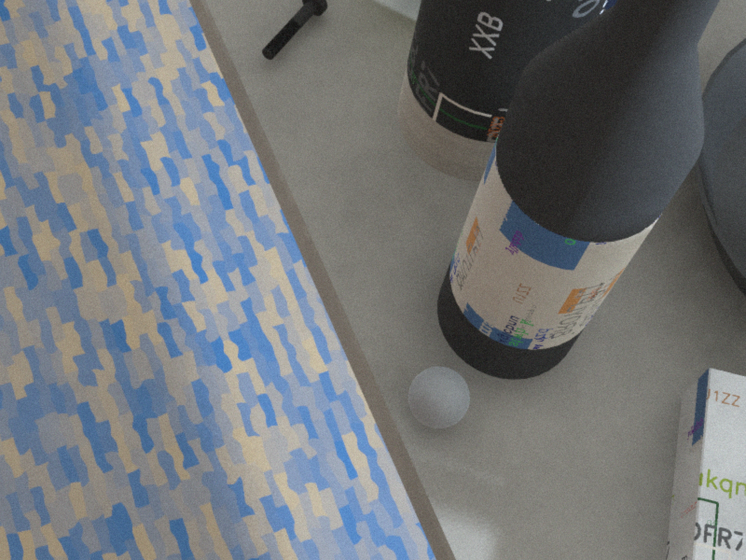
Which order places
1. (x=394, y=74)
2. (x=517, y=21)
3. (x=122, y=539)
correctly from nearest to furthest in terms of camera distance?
(x=517, y=21) < (x=394, y=74) < (x=122, y=539)

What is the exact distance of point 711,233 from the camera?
65.3 cm

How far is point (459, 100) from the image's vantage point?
0.596m

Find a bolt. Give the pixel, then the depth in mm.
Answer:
(294, 26), 677 mm

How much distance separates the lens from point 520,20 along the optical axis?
0.531 meters

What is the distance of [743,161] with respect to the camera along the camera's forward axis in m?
0.678

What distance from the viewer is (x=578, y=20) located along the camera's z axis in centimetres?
54.0

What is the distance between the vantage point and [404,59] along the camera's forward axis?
68.9 cm

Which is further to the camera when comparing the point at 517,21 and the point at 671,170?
the point at 517,21

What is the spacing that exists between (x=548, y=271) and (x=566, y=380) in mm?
127

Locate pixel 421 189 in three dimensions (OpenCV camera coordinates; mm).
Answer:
(27, -50, 650)

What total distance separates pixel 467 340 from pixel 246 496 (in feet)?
2.695

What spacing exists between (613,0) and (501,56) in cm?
19.0

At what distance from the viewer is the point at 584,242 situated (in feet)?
1.546

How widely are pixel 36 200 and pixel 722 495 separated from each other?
1137mm

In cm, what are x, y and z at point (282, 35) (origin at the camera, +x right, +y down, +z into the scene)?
(-5.2, -14.1, 67.2)

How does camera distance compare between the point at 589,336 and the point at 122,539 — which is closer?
the point at 589,336

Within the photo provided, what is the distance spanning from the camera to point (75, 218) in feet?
4.884
